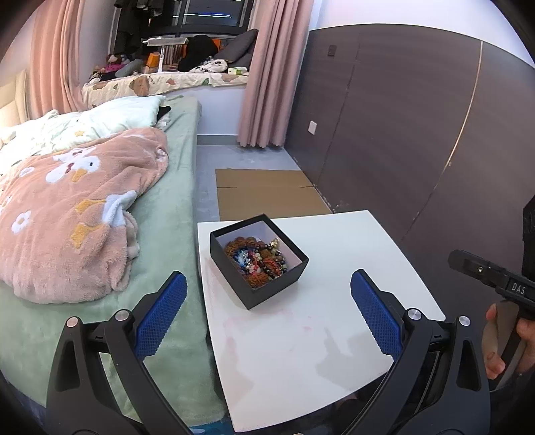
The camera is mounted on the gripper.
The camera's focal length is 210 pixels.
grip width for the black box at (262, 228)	11.8 centimetres
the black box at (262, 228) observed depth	36.9 centimetres
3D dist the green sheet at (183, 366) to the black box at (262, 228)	26.3 centimetres
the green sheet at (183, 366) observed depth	19.4 centimetres
